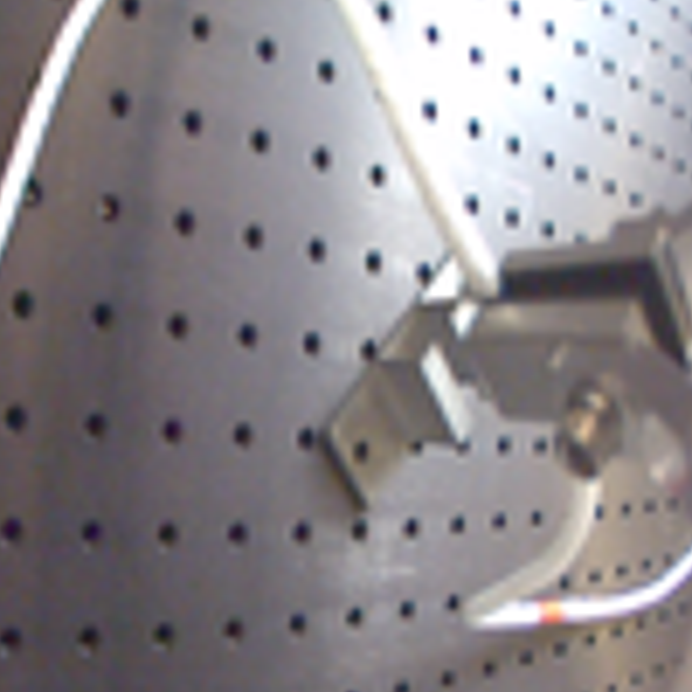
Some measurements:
depth reading for the point at column 107, row 480:
8.2 inches.
depth at the point at column 31, row 612:
7.6 inches.
Euclidean the point at column 107, row 480–the point at column 197, row 169:
3.1 inches.
the point at column 3, row 183 / the point at column 231, row 100 distance:
3.1 inches.
nearer the camera, the point at column 231, row 100 or the point at column 688, row 107:
The point at column 231, row 100.
the point at column 141, row 335 depth from viewpoint:
8.5 inches.
depth to the point at column 3, row 183:
7.2 inches.
the point at column 197, row 169 observed depth:
8.9 inches.
